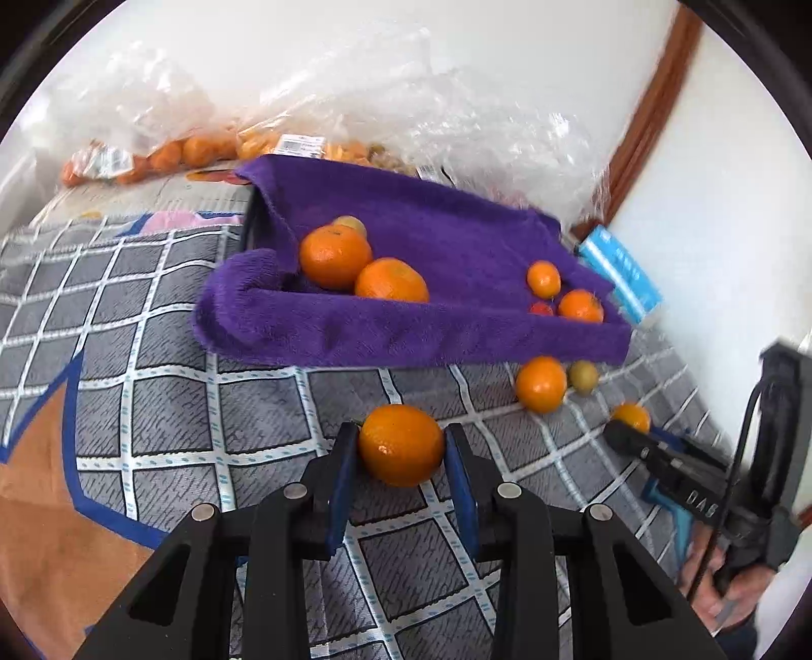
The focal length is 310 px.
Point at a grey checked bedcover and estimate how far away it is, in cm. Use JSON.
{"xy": [168, 406], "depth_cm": 9.9}
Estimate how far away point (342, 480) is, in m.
0.084
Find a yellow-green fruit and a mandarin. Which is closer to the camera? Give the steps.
Yellow-green fruit: at (583, 375), depth ≈ 19.9 cm
Mandarin: at (400, 444), depth ≈ 10.4 cm
Depths: 10.4 < 19.9
Closer to the camera: mandarin
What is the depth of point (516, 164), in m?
0.328
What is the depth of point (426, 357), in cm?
15.8
